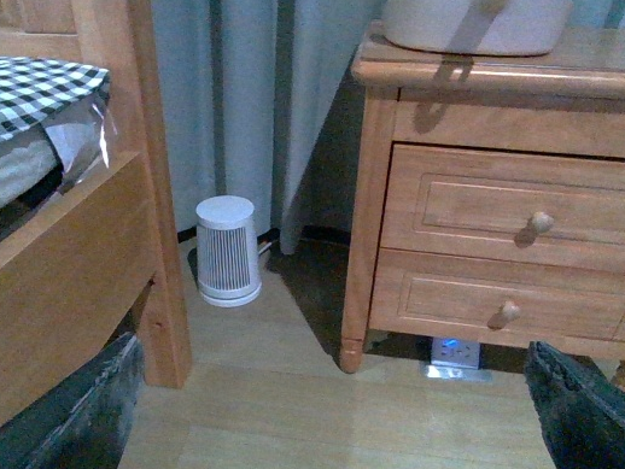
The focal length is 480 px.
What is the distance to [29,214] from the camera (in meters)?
0.382

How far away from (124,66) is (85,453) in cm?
47.3

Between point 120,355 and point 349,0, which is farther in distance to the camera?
point 349,0

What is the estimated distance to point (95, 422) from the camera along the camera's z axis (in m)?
0.075

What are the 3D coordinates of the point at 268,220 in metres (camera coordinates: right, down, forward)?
(-0.090, -0.029, 0.977)

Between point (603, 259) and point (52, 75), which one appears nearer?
point (52, 75)

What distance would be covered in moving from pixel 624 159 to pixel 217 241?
616mm

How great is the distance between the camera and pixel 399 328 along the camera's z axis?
0.717m

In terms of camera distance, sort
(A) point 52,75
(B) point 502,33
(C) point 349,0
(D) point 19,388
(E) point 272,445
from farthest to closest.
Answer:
(C) point 349,0
(E) point 272,445
(B) point 502,33
(A) point 52,75
(D) point 19,388

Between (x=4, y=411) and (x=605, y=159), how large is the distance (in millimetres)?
623

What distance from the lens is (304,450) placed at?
25.82 inches

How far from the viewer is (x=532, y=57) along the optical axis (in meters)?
0.542

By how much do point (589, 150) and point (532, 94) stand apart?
0.303 feet

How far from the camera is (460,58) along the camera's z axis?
1.735 ft

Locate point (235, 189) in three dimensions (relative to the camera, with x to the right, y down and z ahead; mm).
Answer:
(-148, -85, 926)

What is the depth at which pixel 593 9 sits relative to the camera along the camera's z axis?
78.3cm

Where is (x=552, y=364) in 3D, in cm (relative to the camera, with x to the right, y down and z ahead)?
(4.5, 2.4, 9.0)

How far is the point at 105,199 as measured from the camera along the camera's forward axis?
45.6 cm

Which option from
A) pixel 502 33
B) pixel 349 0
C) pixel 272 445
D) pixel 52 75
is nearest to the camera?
pixel 52 75

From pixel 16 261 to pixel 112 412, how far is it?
0.302m

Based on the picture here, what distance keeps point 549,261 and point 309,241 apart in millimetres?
578

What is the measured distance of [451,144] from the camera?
553 mm

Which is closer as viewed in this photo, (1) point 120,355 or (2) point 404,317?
(1) point 120,355
